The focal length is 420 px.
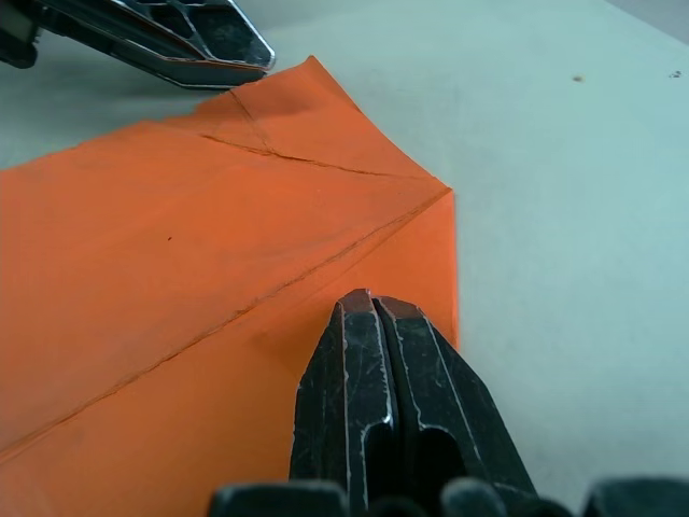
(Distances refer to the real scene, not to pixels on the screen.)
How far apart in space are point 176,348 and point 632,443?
0.106 m

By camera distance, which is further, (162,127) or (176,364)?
(162,127)

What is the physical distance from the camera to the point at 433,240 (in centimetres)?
12.0

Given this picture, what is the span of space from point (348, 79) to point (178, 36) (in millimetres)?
63

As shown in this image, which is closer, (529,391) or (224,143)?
(529,391)

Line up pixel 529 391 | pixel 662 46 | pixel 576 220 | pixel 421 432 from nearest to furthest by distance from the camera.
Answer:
pixel 421 432, pixel 529 391, pixel 576 220, pixel 662 46

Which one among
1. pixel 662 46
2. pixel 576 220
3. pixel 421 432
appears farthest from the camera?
pixel 662 46

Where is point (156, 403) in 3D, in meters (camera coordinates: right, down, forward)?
(-0.043, 0.033, 0.096)

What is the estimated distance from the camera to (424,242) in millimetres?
119

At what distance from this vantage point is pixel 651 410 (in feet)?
0.304

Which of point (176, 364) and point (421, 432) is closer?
point (421, 432)

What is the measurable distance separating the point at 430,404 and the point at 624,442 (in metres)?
0.058

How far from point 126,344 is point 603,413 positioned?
11.3 centimetres

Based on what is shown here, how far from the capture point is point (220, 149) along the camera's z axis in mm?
130

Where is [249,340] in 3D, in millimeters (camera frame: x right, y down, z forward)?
(-24, 21, 105)

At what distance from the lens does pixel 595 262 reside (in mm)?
116

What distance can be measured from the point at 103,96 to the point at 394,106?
0.351ft

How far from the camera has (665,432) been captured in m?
0.090

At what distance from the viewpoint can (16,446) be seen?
8.7cm

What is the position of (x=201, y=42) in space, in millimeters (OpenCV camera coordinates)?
(-45, -68, 130)

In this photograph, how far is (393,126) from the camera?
0.480ft

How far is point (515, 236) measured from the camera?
0.394 ft

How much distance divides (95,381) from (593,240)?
136mm
